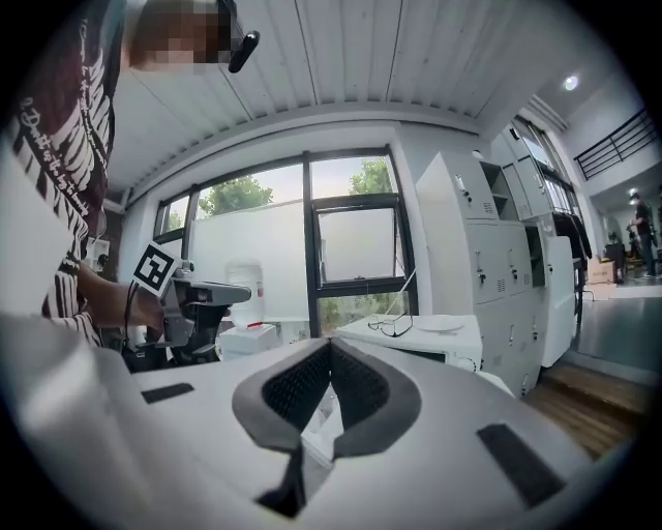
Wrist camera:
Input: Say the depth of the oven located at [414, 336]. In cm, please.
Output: 35.1 centimetres
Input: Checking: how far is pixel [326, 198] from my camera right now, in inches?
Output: 57.6 inches
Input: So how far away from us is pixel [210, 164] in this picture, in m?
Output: 1.405 metres
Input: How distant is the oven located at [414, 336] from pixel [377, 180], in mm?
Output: 1642 millimetres
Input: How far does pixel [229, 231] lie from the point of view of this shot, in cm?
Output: 157.5 centimetres
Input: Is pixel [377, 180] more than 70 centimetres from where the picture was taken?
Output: yes
